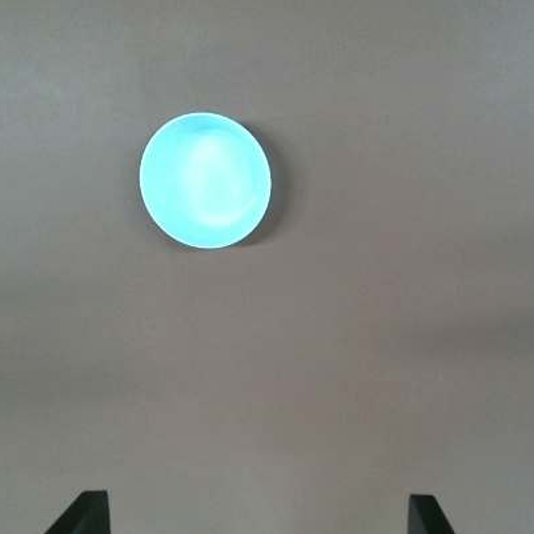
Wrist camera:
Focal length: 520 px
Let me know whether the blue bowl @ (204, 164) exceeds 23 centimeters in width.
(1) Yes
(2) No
2

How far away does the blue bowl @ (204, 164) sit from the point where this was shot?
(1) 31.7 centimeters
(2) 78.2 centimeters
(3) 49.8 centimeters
3

